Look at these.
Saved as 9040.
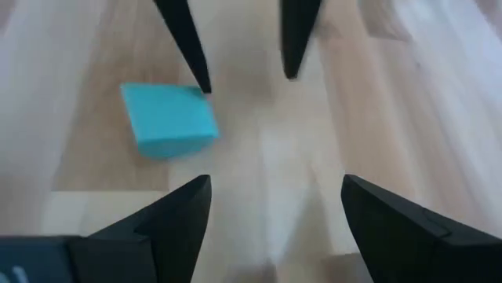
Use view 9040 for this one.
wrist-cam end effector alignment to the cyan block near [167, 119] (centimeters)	5 left / 3 up
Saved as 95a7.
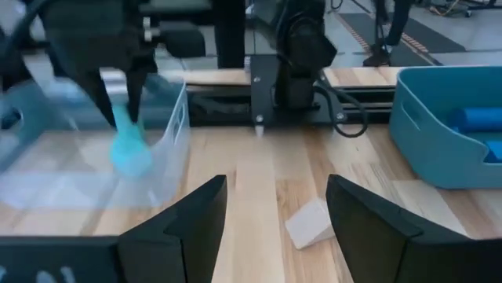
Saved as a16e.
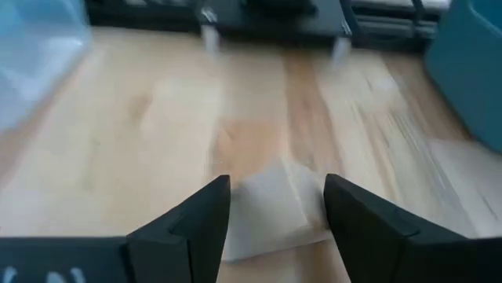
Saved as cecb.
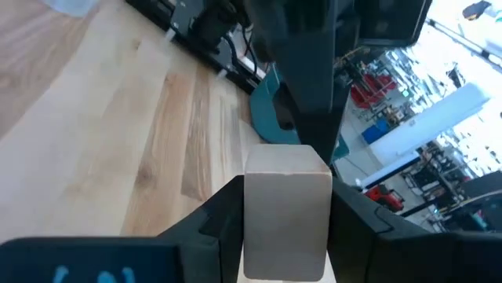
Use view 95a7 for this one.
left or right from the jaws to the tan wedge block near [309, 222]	right
